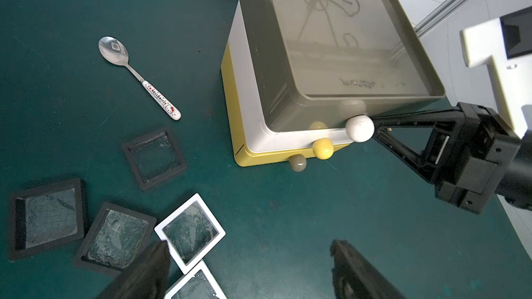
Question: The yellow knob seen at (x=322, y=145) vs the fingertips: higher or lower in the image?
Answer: higher

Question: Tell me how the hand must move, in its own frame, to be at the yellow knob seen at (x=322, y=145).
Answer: right: 9.4 centimeters / down: 5.1 centimeters / forward: 18.3 centimeters

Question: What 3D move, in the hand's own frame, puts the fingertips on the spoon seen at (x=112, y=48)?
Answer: left: 22.4 centimeters / up: 4.9 centimeters / forward: 30.2 centimeters

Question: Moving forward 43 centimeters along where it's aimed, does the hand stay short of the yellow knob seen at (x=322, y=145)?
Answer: no

